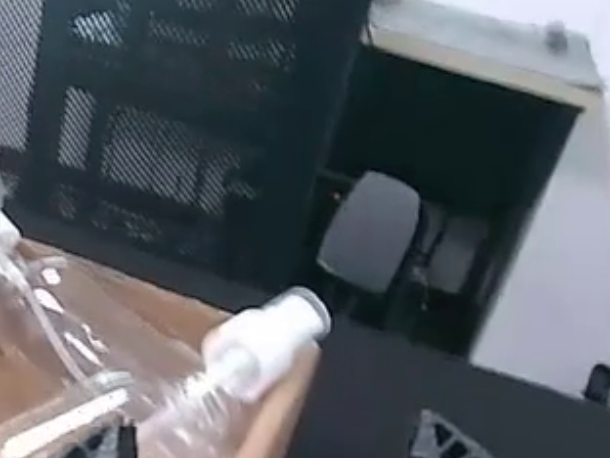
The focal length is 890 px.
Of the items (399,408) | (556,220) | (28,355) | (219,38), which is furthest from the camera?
(556,220)

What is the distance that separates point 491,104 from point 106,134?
39.58 inches

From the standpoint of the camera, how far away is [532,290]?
1546 millimetres

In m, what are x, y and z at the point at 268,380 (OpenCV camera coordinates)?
(-0.011, 0.045, 0.262)

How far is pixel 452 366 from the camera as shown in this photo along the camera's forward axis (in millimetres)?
401

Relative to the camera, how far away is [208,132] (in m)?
0.583

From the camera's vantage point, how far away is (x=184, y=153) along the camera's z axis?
0.588 m

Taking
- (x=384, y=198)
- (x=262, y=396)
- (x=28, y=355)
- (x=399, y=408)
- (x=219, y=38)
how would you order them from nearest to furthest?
(x=262, y=396) → (x=28, y=355) → (x=399, y=408) → (x=219, y=38) → (x=384, y=198)

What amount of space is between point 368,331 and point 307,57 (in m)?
0.206

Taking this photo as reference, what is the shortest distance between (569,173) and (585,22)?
27.1cm

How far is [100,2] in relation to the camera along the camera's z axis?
556 mm

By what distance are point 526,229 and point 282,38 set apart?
1.040 meters

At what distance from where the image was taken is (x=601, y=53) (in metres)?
1.527

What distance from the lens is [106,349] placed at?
11.75 inches

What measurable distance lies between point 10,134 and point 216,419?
416mm

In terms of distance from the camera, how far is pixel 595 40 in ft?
5.048

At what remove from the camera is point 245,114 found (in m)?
0.574

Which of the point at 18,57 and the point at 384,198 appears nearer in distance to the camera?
the point at 18,57

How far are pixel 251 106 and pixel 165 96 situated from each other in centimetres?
5.7

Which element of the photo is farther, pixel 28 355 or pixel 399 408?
pixel 399 408

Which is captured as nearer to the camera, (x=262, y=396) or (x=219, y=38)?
(x=262, y=396)

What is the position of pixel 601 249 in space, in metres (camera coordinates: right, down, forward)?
(0.479, 0.035, 1.487)

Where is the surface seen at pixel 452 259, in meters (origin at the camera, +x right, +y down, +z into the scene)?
(0.261, 0.055, 1.598)
